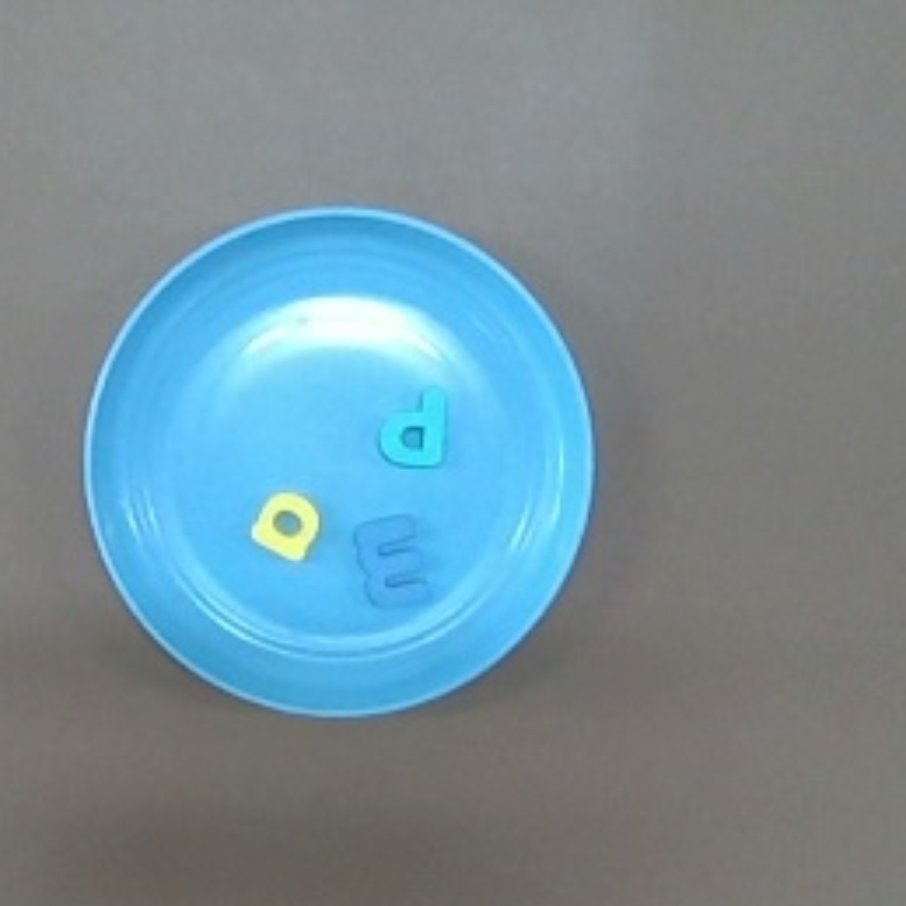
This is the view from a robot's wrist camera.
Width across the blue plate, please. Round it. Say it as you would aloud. Eight inches.
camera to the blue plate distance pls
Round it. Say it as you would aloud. Twenty-one inches.
